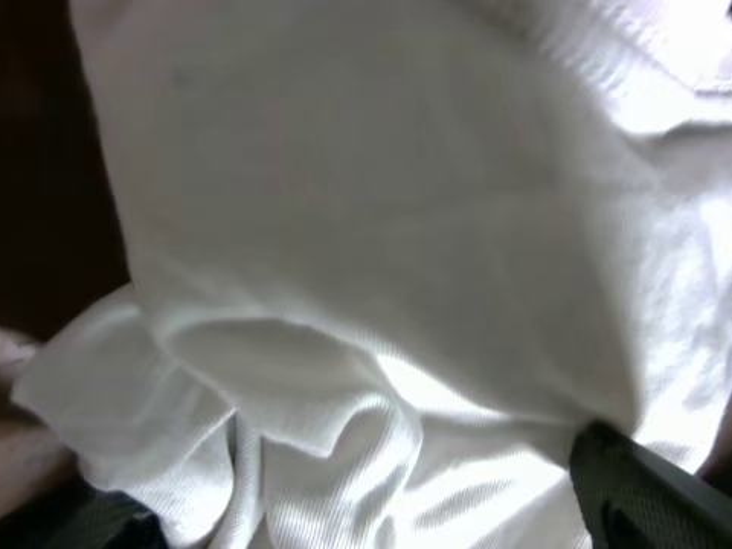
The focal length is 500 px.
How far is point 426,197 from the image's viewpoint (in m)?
0.082

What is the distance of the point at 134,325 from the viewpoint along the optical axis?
3.08 inches

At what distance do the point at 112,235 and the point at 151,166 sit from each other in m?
0.017

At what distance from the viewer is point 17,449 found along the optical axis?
0.093m

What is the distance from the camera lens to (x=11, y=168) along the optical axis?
0.073 m

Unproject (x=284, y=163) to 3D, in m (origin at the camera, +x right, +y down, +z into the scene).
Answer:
(-0.013, -0.017, 0.077)

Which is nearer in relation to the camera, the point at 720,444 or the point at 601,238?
the point at 601,238

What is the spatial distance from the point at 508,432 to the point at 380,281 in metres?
0.040

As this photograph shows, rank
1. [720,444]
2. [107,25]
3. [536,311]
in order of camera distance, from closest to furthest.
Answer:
[107,25]
[536,311]
[720,444]

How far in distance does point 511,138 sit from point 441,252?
0.022m

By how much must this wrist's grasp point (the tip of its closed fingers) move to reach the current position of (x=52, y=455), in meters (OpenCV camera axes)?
(-0.062, 0.001, 0.001)

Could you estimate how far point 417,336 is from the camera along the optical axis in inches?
3.33

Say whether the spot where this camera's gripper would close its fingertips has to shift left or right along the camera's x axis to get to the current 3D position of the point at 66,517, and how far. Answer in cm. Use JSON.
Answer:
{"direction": "left", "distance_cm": 3.9}

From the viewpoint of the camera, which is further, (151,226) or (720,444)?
(720,444)

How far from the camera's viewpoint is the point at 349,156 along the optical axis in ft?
0.258

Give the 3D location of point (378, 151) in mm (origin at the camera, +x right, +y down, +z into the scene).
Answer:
(2, -20, 80)

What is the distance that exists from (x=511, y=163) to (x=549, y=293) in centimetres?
2.4

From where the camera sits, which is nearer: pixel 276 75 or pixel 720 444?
pixel 276 75

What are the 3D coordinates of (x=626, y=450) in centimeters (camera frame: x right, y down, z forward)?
(4.2, 2.8, 7.8)

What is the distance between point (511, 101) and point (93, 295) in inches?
3.06

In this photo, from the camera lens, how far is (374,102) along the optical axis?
0.078 meters

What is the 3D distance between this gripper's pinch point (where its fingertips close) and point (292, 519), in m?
0.019

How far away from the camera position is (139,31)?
0.069m

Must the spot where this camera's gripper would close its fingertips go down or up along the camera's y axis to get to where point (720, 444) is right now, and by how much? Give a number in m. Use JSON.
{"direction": "down", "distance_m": 0.101}

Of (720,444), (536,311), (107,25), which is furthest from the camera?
(720,444)

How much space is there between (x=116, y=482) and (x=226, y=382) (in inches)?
0.82

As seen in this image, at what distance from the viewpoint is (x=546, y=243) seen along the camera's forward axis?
86mm
